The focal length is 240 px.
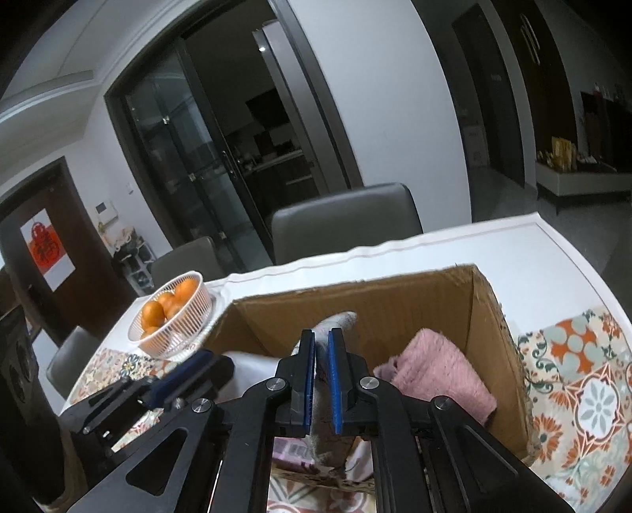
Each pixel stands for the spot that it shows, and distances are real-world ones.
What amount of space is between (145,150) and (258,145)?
2236 mm

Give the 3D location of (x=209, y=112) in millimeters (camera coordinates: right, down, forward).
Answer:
(-691, -997, 1169)

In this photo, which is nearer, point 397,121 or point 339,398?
point 339,398

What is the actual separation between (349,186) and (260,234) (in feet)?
2.385

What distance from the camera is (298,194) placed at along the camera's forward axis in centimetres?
326.7

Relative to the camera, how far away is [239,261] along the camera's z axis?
184.4cm

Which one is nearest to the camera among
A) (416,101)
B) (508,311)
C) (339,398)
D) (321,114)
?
(339,398)

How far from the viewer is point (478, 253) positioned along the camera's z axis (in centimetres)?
37.9

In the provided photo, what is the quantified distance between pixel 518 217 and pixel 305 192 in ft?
10.016

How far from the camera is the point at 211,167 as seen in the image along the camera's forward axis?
4.722ft

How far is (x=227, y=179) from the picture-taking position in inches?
58.68

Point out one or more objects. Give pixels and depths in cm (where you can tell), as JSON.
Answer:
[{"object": "patterned tablecloth", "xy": [584, 379]}, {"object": "grey sock", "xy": [339, 322]}, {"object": "pink fluffy cloth", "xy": [442, 374], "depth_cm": 13.8}, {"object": "open cardboard box", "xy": [395, 292], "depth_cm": 18.7}]

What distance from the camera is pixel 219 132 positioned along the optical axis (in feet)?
4.115

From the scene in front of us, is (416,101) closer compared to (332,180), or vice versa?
(416,101)

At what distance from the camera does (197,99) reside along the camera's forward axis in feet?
3.654

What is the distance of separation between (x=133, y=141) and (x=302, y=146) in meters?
1.396

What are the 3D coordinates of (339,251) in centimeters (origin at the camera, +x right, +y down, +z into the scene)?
(4.7, -5.0, 58.2)

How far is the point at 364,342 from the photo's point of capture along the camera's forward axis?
0.227 metres
